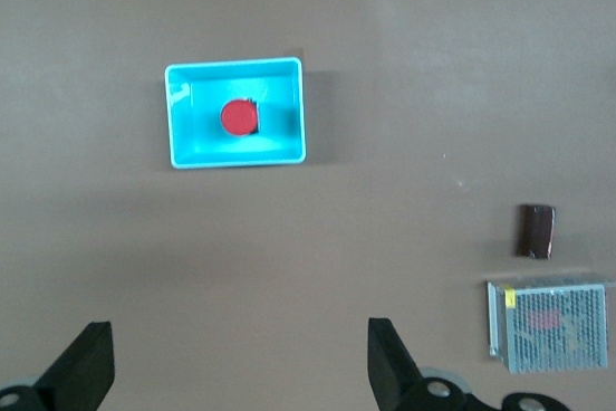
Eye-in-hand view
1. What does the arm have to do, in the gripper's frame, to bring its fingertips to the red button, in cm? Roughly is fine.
The move that takes the tool tip to the red button, in its own frame, is 2 centimetres to the left, 9 centimetres up and 29 centimetres forward.
